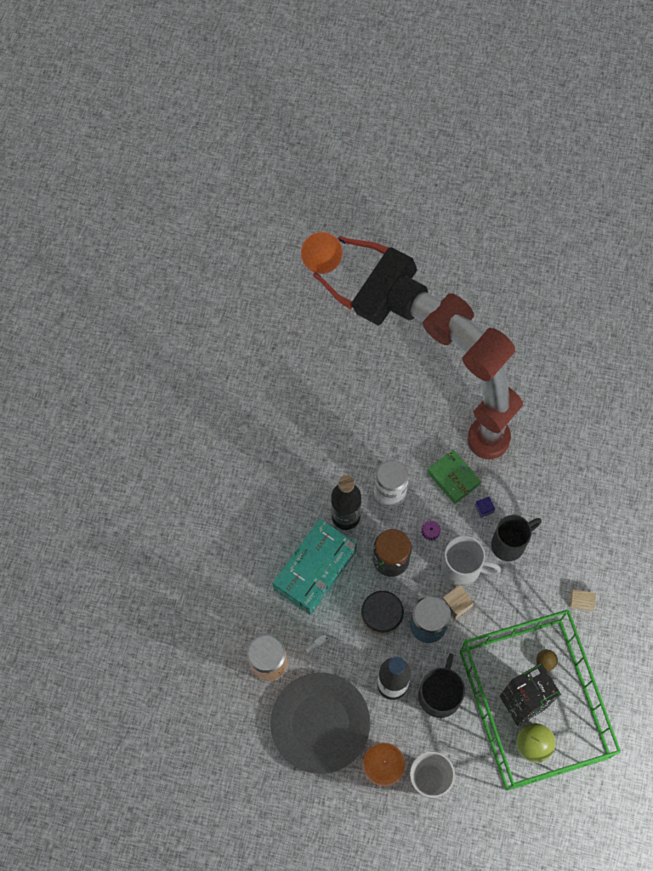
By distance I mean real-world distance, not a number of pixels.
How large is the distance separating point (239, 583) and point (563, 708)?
69.2 centimetres

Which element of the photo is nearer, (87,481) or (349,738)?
(349,738)

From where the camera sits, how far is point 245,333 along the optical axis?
2.869 metres

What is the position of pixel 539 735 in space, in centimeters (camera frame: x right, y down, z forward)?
(40.6, 57.1, 250.7)

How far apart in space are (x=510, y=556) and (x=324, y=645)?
1.361ft

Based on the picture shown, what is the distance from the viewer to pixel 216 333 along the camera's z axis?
9.416 ft

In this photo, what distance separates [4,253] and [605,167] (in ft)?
4.499

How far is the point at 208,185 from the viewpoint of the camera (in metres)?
2.993

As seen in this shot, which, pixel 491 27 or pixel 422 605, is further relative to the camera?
pixel 491 27

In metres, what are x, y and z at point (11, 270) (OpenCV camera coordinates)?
(-0.700, -0.366, 2.926)

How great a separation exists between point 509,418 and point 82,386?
3.025 ft

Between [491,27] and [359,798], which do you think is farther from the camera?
[491,27]

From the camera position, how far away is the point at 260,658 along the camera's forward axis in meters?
2.519

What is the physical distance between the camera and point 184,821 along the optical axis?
2.526 m

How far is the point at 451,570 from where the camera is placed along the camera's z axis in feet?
8.488

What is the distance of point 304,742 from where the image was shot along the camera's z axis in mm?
2570

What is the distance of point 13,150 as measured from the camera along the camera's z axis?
303.0 centimetres
